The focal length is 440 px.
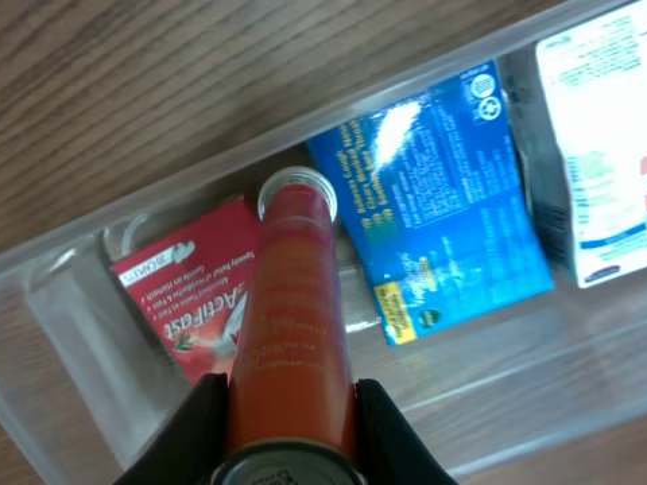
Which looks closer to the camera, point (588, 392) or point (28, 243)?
point (28, 243)

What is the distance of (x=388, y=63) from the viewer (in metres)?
0.206

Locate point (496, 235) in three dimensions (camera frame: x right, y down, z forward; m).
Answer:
(0.073, -0.003, 0.193)

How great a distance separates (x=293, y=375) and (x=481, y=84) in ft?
0.476

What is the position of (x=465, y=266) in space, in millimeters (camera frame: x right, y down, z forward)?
(62, 10, 197)

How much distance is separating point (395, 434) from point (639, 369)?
269 millimetres

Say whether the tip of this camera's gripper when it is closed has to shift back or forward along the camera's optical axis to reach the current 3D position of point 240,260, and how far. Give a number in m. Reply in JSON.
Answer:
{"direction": "forward", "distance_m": 0.108}

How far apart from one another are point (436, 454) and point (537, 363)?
0.084m

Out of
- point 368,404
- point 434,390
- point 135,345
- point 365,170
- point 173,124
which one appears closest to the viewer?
point 368,404

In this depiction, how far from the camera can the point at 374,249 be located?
19.2 centimetres

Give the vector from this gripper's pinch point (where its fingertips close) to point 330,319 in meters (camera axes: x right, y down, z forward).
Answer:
(0.010, -0.017, 0.005)

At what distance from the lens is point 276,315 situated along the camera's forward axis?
96 millimetres

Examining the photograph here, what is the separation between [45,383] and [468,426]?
0.834ft

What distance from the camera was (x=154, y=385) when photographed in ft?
0.814

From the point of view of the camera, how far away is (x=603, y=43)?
0.165 m

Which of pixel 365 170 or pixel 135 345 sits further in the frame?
pixel 135 345

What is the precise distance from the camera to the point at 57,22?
0.613 ft

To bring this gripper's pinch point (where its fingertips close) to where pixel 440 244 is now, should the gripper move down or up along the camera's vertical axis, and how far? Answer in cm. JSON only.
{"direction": "up", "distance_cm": 3.3}

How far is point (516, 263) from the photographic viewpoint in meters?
0.197

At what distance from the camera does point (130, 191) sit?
213 millimetres

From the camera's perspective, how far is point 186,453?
60 millimetres

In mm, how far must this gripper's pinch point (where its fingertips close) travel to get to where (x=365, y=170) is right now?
112

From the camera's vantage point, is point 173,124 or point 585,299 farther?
point 585,299

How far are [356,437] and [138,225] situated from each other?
6.90 inches

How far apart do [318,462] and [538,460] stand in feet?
0.910

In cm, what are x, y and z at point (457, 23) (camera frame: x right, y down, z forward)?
(6.0, -9.9, 20.3)

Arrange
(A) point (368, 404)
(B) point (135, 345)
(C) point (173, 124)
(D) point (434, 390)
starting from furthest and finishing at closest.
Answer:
(D) point (434, 390) → (B) point (135, 345) → (C) point (173, 124) → (A) point (368, 404)
